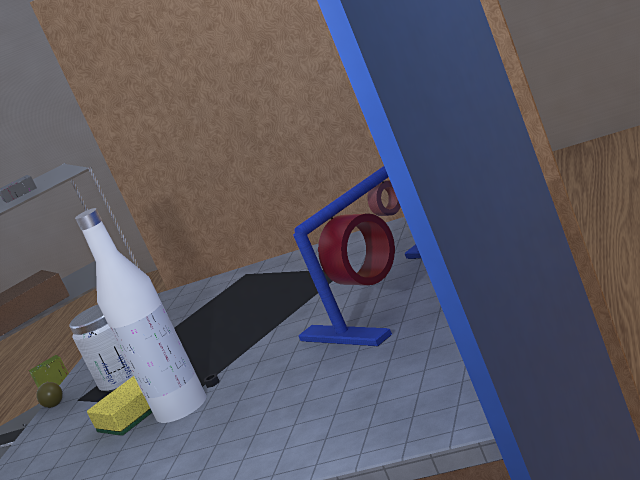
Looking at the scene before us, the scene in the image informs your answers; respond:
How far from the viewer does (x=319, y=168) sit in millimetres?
2230

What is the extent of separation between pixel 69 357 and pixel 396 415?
3769mm

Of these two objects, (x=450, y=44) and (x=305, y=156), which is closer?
(x=450, y=44)

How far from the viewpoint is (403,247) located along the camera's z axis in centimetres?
188.2

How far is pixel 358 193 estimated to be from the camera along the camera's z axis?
164.6 centimetres

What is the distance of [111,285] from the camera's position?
1.554m

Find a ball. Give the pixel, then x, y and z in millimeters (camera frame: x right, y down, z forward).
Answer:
[49, 394], at (-413, 236, 1822)

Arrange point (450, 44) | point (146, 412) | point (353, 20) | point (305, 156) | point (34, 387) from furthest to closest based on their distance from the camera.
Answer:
point (34, 387)
point (305, 156)
point (146, 412)
point (450, 44)
point (353, 20)

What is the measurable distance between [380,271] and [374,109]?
0.529m

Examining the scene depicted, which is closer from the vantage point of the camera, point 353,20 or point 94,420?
point 353,20

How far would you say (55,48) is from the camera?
2.244 m

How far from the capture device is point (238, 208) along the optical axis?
2.296 meters

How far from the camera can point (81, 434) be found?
5.564 feet

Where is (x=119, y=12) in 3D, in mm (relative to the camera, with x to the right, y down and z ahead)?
(-368, -417, 2191)

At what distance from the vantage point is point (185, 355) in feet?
5.300

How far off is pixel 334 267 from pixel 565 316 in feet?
1.251

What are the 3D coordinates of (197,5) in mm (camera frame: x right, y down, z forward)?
(-221, -423, 2155)

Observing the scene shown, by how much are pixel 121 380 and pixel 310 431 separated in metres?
0.468
